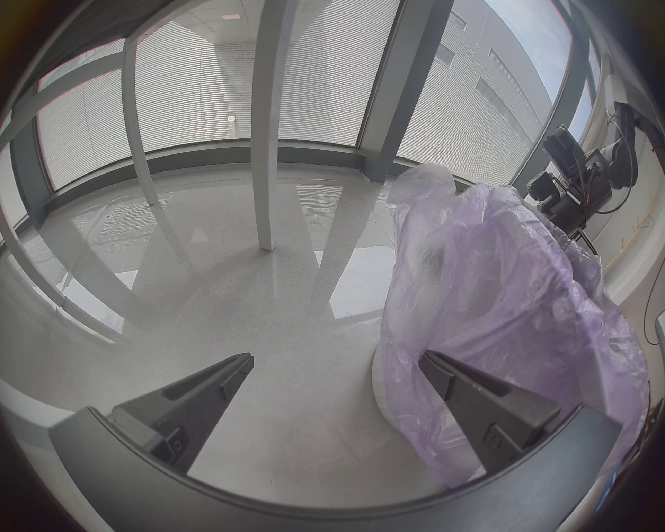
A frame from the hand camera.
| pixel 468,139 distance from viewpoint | 620mm |
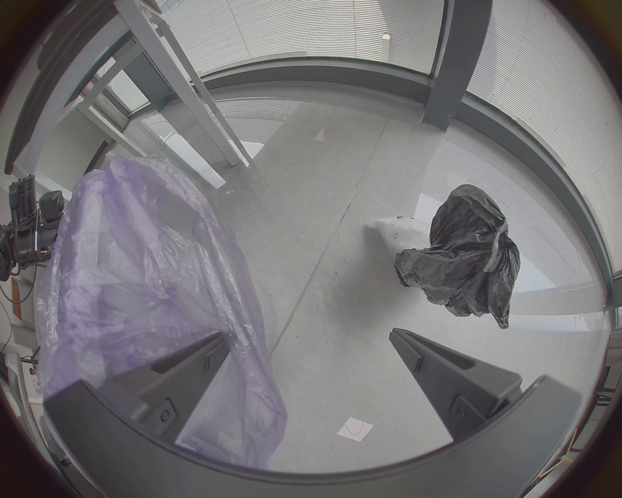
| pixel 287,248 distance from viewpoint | 271mm |
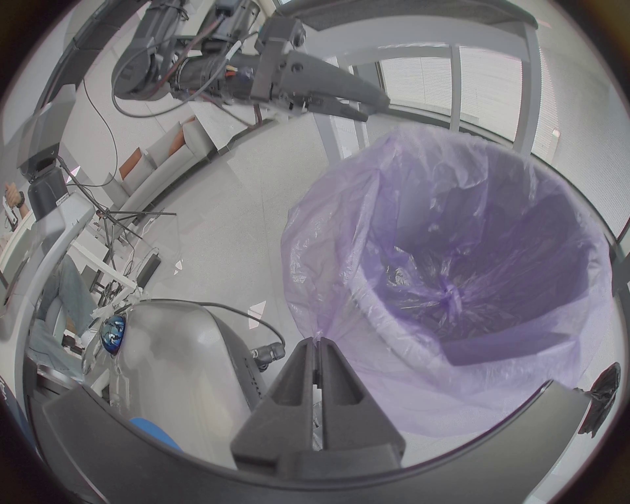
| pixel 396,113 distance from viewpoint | 769mm |
